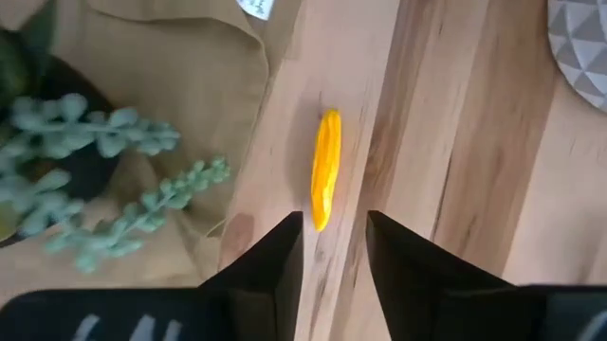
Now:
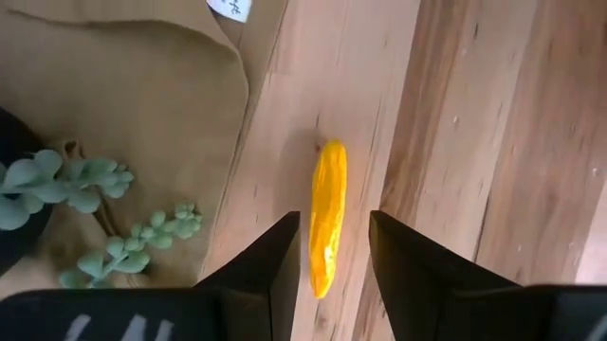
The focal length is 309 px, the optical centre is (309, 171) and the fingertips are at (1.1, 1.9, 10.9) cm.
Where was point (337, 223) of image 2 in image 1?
[333, 170]
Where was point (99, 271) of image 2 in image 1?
[154, 205]
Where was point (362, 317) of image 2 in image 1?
[352, 250]
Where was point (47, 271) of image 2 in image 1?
[113, 207]
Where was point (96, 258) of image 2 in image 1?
[152, 194]
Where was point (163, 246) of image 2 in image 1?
[201, 188]
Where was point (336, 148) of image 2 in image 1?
[332, 114]
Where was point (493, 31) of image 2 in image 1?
[454, 28]
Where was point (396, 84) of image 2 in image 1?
[380, 70]
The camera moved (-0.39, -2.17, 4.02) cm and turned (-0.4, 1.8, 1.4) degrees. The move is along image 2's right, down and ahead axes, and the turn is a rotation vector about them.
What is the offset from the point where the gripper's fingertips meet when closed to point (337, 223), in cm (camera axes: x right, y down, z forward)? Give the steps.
Match in image 1: (333, 170)
Lens distortion: small
With the camera's turn undone = (333, 170) rotated by (0.4, -1.8, -1.4) degrees = (323, 167)
Disparity in y = 167 − 223 = -56 px
Pixels from centre = 167 − 171 = -4 px
Depth = (focal length × move down − pixels from centre × move ahead) / disparity = (309 × (-2.17) − (-4) × 4.02) / (-56) = (-670.53 − (-16.08)) / (-56) = -654.45 / (-56) = 11.7 cm
Right of the camera = (x − centre x) × depth / focal length = (337 − 309) × 11.7 / 309 = 1.1 cm
Down from the camera = (y − centre y) × depth / focal length = (223 − 171) × 11.7 / 309 = 2.0 cm
Offset = (right, down, depth) − fingertips = (1.1, 2.0, 11.7) − (1.1, 1.9, 10.9) = (0.0, 0.1, 0.8) cm
Between the fingers? maybe
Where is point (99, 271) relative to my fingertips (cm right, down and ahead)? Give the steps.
Match in image 1: (154, 205)
Lens distortion: small
With the camera's turn undone = (154, 205) rotated by (0.4, -1.8, -1.4) degrees = (143, 207)
Disparity in y = 207 − 271 = -64 px
Pixels from centre = 207 − 171 = 36 px
Depth = (focal length × move down − pixels from centre × move ahead) / disparity = (309 × (-2.17) − 36 × 4.02) / (-64) = (-670.53 − 144.72) / (-64) = -815.25 / (-64) = 12.7 cm
Right of the camera = (x − centre x) × depth / focal length = (99 − 309) × 12.7 / 309 = -8.6 cm
Down from the camera = (y − centre y) × depth / focal length = (271 − 171) × 12.7 / 309 = 4.1 cm
Offset = (right, down, depth) − fingertips = (-8.6, 4.1, 12.7) − (1.1, 1.9, 10.9) = (-9.7, 2.2, 1.8) cm
Between the fingers? no
